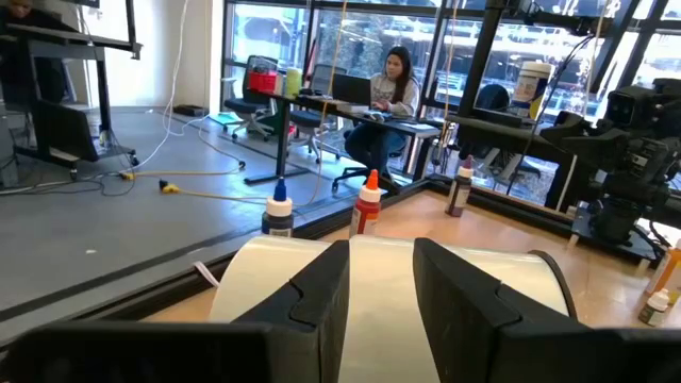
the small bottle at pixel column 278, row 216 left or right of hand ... left
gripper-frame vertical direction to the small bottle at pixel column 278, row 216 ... down
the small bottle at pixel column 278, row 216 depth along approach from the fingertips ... 24 centimetres
